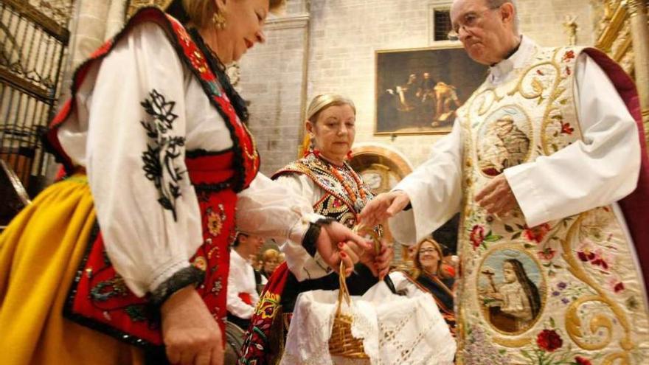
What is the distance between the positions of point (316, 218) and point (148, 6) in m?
1.02

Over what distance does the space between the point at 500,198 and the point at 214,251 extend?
1134 millimetres

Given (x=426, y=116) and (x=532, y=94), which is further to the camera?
(x=426, y=116)

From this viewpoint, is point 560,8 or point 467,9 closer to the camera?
point 467,9

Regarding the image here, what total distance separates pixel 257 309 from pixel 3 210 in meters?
3.58

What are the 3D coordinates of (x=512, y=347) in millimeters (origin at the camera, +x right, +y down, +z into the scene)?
(704, 617, 1770)

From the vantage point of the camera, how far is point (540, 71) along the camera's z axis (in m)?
2.12

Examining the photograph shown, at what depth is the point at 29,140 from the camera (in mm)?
6957

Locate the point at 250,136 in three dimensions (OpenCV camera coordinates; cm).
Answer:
(-24, -15, 154)

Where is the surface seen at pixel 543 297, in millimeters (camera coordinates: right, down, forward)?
(822, 431, 1774)

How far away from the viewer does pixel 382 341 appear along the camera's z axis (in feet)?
7.81

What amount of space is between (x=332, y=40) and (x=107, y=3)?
5.00 m

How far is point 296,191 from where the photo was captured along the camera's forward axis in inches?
114

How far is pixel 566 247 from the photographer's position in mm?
1793

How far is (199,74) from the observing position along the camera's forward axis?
1329 mm

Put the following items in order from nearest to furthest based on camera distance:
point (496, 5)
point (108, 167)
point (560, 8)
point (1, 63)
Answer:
point (108, 167) → point (496, 5) → point (1, 63) → point (560, 8)

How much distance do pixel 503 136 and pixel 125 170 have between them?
160 centimetres

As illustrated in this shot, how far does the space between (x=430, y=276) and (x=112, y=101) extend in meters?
4.94

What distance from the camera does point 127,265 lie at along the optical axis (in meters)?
1.02

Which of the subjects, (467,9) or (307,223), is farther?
(467,9)

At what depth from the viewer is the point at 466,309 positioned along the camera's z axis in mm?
1964

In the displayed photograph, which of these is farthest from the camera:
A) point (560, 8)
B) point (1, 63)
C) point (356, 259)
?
point (560, 8)

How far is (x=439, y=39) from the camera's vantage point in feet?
36.3
